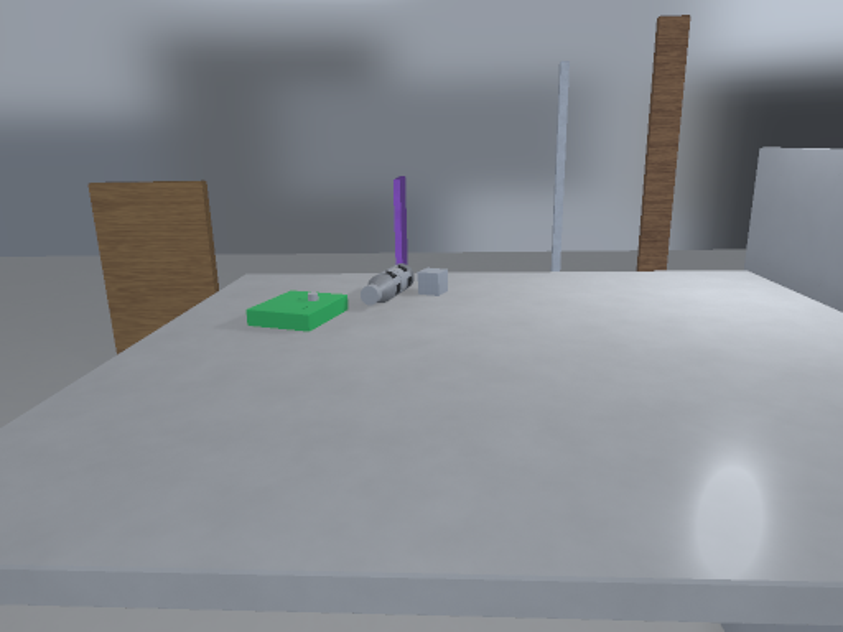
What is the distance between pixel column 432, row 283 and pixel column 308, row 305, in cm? ~22.5 centimeters
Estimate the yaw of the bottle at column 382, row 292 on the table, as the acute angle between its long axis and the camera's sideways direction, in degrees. ~71°
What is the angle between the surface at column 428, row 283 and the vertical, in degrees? ~0°
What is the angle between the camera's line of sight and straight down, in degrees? ~74°
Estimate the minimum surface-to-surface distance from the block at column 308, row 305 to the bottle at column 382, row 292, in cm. ~1.9 centimeters
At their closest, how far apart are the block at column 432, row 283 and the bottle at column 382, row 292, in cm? ~1.6 centimeters
